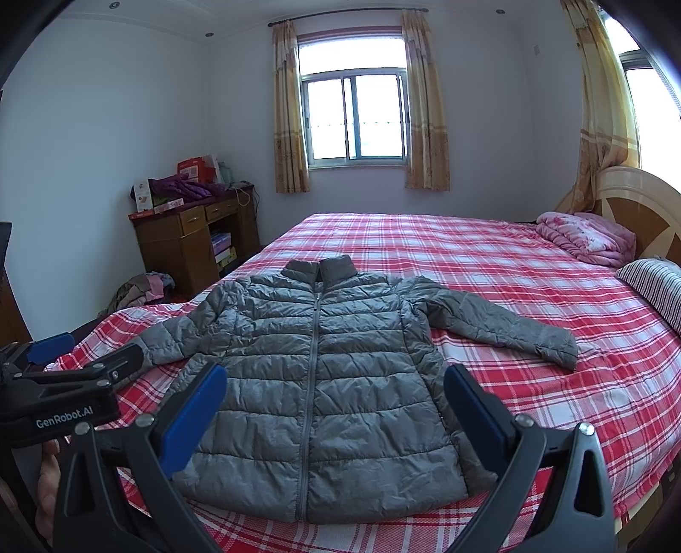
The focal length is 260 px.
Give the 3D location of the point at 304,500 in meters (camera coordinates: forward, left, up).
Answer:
(0.211, 0.031, -0.230)

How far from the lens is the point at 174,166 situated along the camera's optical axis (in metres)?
1.872

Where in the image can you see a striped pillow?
(656, 289)

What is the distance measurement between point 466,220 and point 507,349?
122.2 cm

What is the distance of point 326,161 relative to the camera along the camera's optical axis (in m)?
2.215

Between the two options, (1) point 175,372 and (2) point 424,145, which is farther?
(2) point 424,145

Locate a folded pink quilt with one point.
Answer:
[587,238]

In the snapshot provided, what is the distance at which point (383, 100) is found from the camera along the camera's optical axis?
6.006 feet

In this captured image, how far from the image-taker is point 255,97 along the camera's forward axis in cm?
194.1

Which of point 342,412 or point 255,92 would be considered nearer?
point 342,412

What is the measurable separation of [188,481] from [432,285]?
0.613m

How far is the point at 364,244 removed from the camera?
1.030 meters

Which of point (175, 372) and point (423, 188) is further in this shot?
point (423, 188)

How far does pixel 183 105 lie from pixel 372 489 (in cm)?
292.8

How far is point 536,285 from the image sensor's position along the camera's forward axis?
63.7 cm

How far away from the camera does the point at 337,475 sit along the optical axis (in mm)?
240

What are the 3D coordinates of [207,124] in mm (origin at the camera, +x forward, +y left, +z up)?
(2130, 1339, 1755)

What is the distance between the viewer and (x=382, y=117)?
190.9cm

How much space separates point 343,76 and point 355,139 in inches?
25.82
